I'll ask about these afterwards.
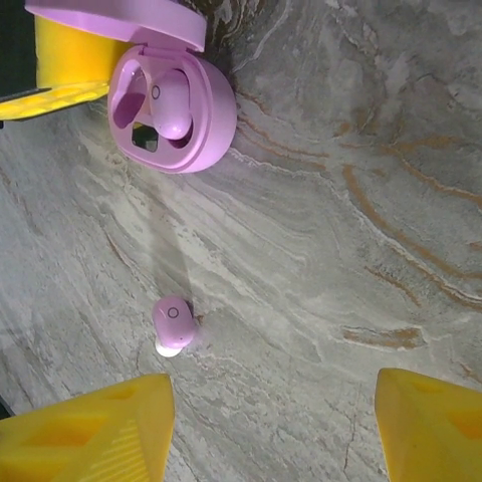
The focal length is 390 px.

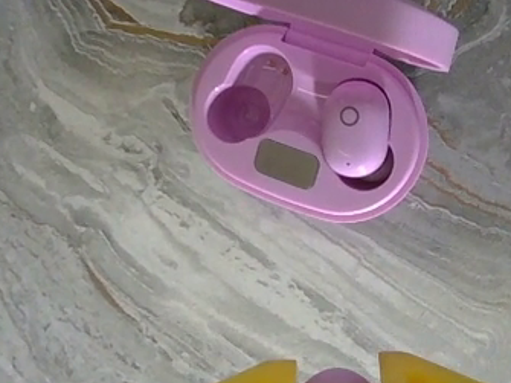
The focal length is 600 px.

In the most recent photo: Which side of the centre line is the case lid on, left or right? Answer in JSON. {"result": "right"}
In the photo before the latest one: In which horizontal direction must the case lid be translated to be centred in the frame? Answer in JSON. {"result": "right"}
